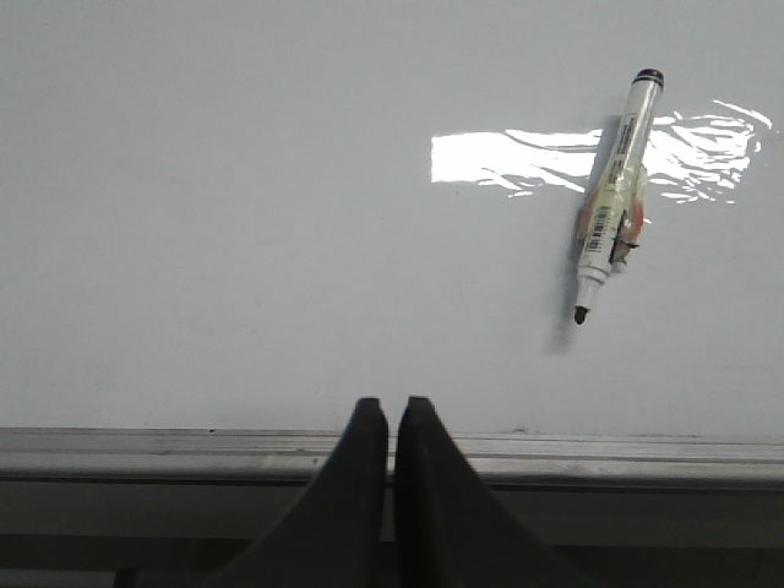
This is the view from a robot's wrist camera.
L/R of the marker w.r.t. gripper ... right
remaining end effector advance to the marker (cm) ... 17.6
